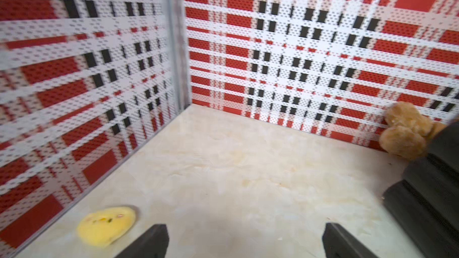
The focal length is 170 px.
1. Tool tip moves 21 centimeters along its heading. Still short of the yellow toy near column 104, row 224 afterwards? Yes or no?
no
2. Give me the side offset to the yellow toy near column 104, row 224, measured from the fingertips. Use cm. No need to be exact. Reply in plain English.
Laterally, the yellow toy near column 104, row 224 lies away from the gripper tips by 19 centimeters left.
